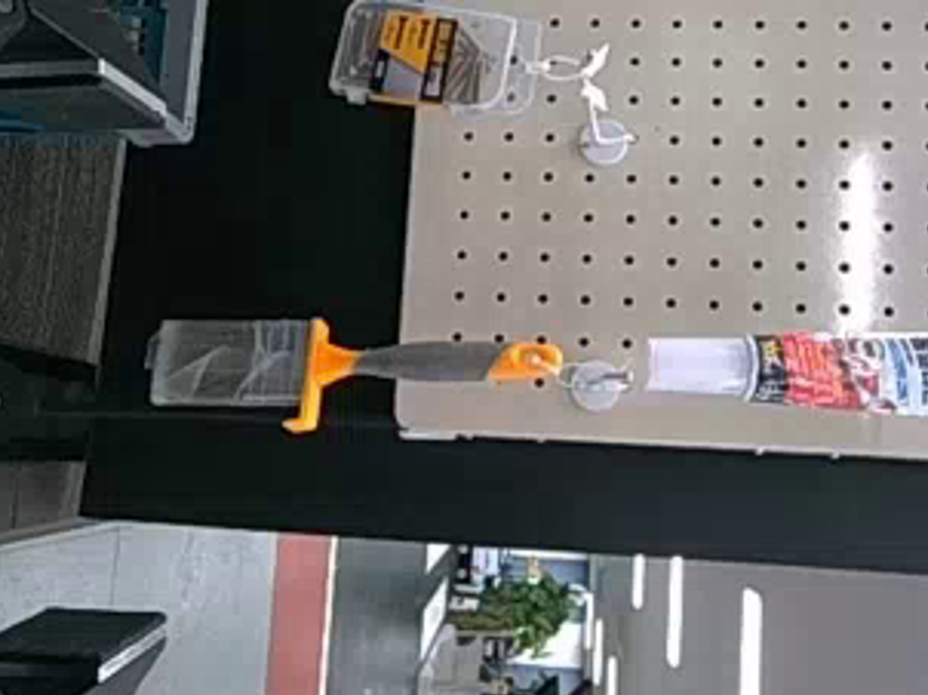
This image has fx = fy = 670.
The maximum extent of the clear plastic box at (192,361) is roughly 9 centimetres.
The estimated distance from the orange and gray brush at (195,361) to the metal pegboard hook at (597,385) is 25 centimetres.
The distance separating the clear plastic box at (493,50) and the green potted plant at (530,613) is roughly 310 centimetres.
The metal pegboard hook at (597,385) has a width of 4 centimetres.
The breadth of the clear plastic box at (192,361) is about 5 centimetres.
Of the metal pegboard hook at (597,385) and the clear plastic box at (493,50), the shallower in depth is the clear plastic box.
